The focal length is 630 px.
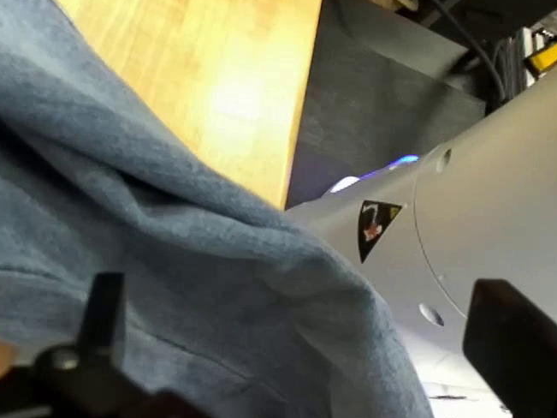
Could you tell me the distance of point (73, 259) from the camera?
16.6 cm

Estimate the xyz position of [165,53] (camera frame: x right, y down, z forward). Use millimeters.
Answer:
(-57, -78, 314)

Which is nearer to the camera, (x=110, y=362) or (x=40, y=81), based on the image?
(x=110, y=362)

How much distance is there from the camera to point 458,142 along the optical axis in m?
0.318

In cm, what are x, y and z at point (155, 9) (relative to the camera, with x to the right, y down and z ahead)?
(-6.4, -10.3, 32.2)

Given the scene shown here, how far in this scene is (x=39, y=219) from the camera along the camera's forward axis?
15.9 cm

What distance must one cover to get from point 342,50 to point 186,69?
26.4cm

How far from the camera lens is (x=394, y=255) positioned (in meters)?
0.323

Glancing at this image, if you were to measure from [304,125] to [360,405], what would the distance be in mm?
322

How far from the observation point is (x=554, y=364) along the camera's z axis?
5.27 inches

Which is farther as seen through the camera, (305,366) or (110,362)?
(305,366)

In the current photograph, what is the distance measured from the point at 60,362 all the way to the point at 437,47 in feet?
1.911

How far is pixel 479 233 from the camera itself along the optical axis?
0.290 metres

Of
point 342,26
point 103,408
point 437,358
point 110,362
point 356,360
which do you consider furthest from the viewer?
point 342,26

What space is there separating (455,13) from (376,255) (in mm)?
1285

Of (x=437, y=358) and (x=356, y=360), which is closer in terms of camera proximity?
(x=356, y=360)

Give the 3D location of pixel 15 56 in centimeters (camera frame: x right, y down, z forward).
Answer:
(-5.9, -3.4, 13.5)

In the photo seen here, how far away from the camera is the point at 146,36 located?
31.3cm

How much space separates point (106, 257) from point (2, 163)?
0.040 metres

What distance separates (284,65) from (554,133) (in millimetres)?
145

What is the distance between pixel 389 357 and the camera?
0.190 meters

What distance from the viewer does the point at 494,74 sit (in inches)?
23.82

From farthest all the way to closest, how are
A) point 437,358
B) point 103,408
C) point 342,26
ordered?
point 342,26
point 437,358
point 103,408
